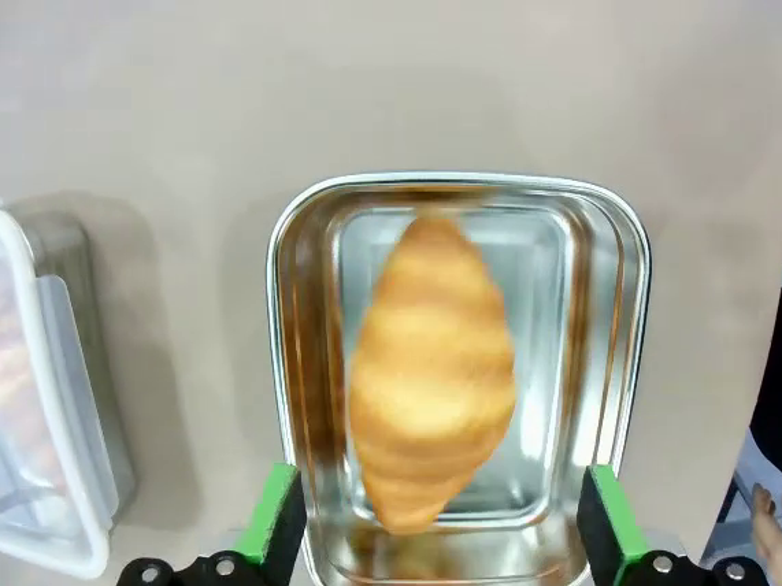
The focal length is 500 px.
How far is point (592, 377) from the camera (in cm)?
20.0
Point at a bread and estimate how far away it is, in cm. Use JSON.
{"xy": [430, 366], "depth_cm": 17.0}
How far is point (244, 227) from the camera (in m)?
0.202
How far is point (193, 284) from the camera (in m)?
0.209
